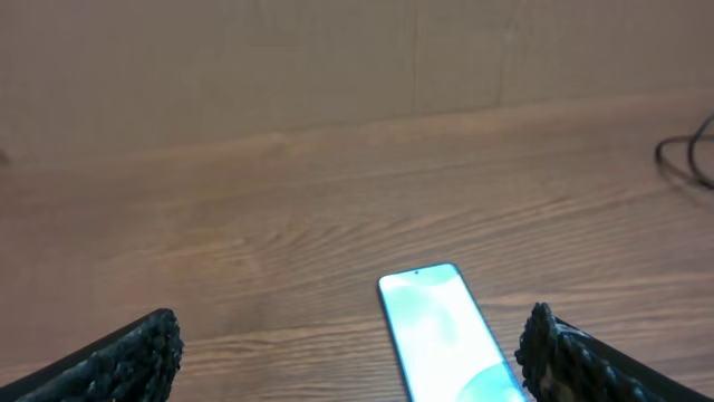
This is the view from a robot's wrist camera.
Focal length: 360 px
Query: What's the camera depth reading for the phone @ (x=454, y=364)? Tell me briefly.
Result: Roughly 0.264 m.
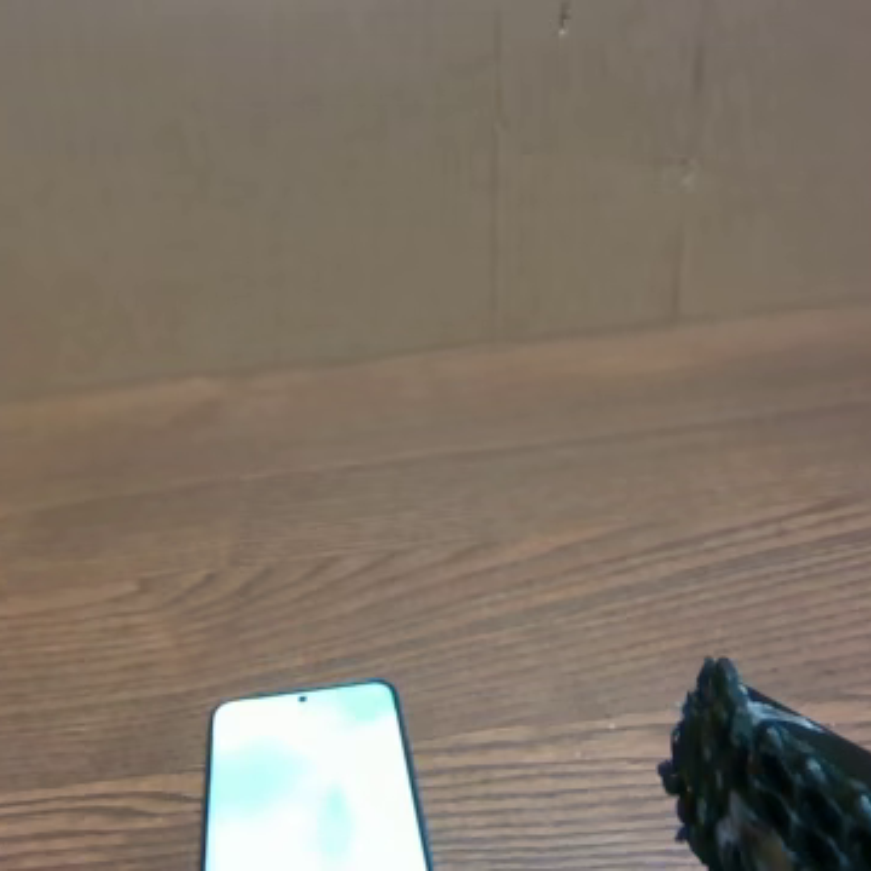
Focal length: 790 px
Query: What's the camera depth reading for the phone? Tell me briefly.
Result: Roughly 0.280 m.
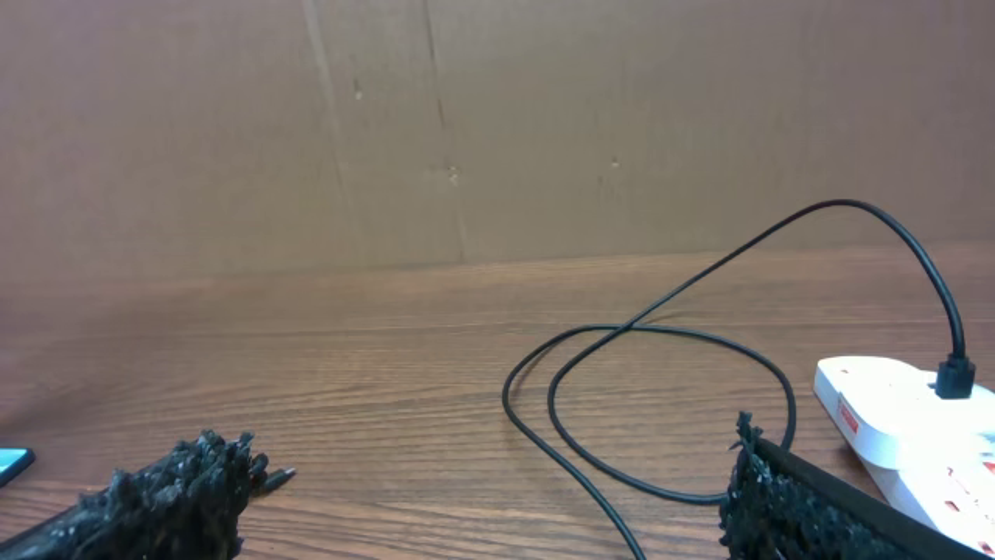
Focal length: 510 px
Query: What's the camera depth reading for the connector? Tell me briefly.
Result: Roughly 0.258 m.
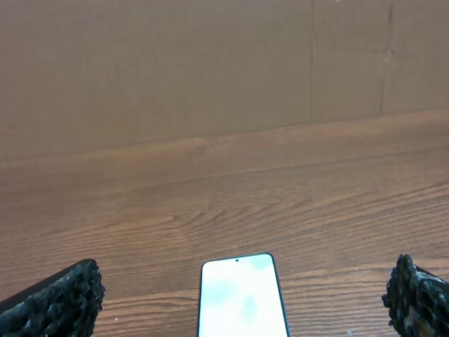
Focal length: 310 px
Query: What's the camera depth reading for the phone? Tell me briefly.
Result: Roughly 0.270 m.
